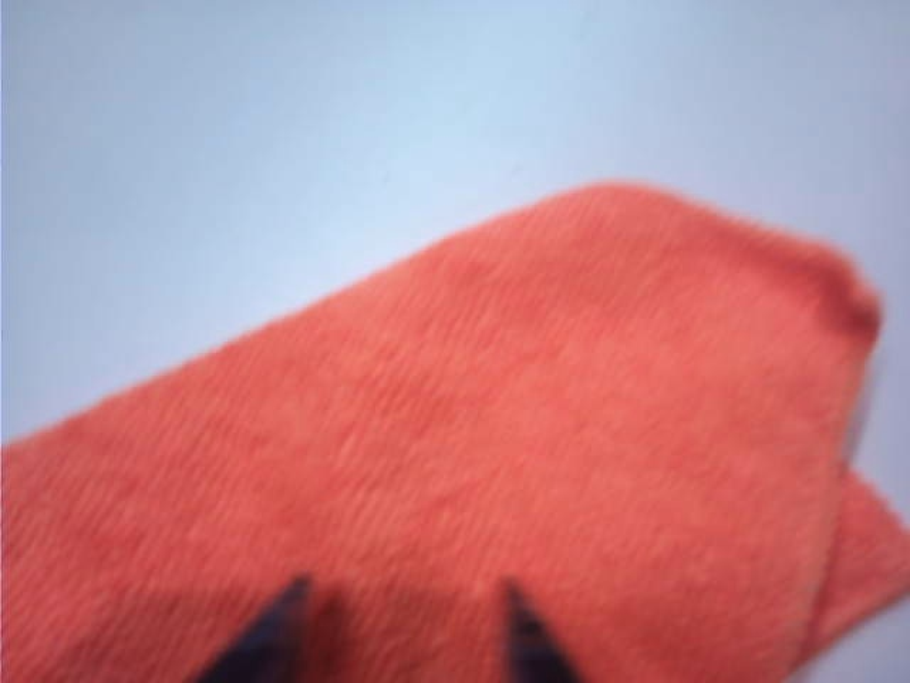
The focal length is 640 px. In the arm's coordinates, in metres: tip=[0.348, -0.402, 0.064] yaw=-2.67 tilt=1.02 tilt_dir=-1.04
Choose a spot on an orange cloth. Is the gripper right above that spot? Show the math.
Orange cloth: pixel (589, 399)
Going straight down, the gripper lands at: (415, 611)
Error right in the image ≈ 0.031 m
Error up in the image ≈ 0.038 m
Image right, in the arm's axes = (cos(yaw), sin(yaw)) = (cos(-2.67), sin(-2.67)) = (-0.891, -0.454)
Image up, in the arm's axes = (-sin(yaw), cos(yaw)) = (0.454, -0.891)
Move = error right * image right + error up * image up = 0.031 * (-0.891, -0.454) + 0.038 * (0.454, -0.891) = (-0.010, -0.048) m
Goal = tip + move = (0.348, -0.402) + (-0.010, -0.048) = (0.338, -0.450) m
Distance to move = sqrt((-0.010)^2 + (-0.048)^2) = 0.049 m
Lined up (within 0.02 m)? 0.049 >= 0.02, so no
